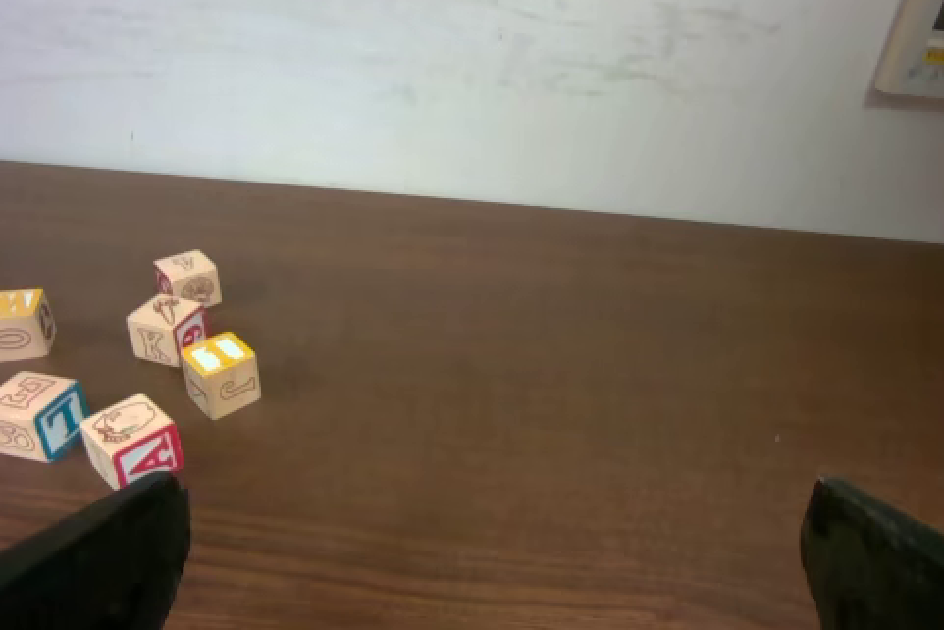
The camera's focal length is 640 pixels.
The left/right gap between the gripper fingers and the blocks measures 6.5 in to the left.
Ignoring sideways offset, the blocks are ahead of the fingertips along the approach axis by 6.2 in.
